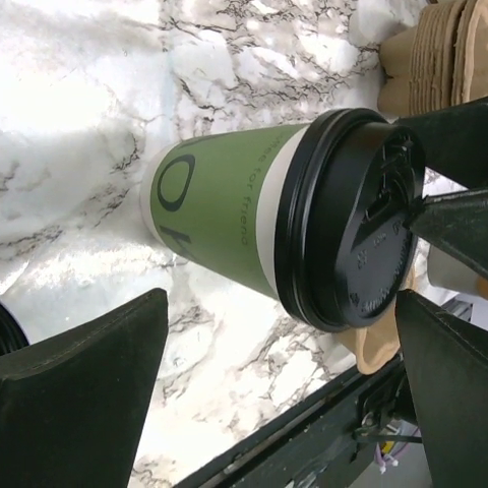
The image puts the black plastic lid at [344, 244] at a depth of 0.124 m.
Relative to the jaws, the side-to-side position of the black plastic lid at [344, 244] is 0.021 m right.
